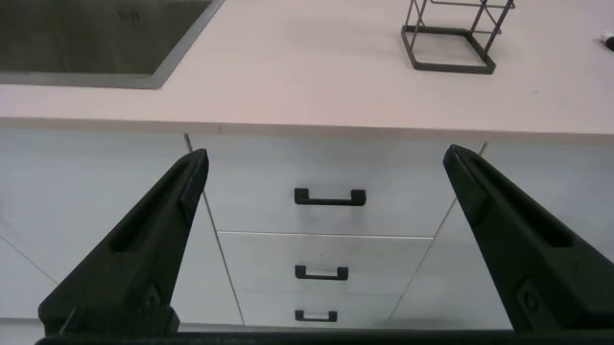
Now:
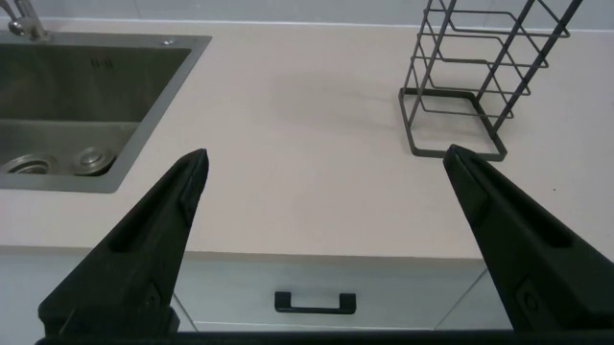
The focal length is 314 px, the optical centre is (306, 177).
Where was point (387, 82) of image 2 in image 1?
[390, 23]
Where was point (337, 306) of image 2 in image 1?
[349, 198]
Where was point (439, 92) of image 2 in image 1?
[436, 30]
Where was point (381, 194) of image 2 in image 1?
[388, 90]
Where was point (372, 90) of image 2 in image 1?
[377, 29]
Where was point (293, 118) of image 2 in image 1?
[307, 45]
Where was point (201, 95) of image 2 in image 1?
[225, 30]
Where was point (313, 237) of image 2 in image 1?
[331, 114]
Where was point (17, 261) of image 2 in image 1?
[79, 134]
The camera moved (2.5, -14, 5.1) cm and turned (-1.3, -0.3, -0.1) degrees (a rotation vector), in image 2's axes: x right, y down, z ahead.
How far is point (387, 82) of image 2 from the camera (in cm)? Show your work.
Same point in image 1: (390, 23)
Lens distortion: small
Corrected for the turn = (390, 23) rotated by (1.3, 0.3, 0.1) degrees = (393, 14)
Disparity in y = 14 - 82 = -68 px
Pixels from centre = 14 - 177 = -163 px
Depth = (focal length * move down - pixels from centre * move ahead) / disparity = (314 * (-14) - (-163) * 5.1) / (-68) = (-4396 - (-831.3)) / (-68) = -3564.7 / (-68) = 52.4 cm
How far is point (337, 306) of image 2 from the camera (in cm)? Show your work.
Same point in image 1: (349, 198)
Lens distortion: small
Corrected for the turn = (349, 198) rotated by (1.3, 0.3, 0.1) degrees = (351, 191)
Disparity in y = 191 - 306 = -115 px
Pixels from centre = 191 - 177 = 14 px
Depth = (focal length * move down - pixels from centre * move ahead) / disparity = (314 * (-14) - 14 * 5.1) / (-115) = (-4396 - 71.4) / (-115) = -4467.4 / (-115) = 38.8 cm
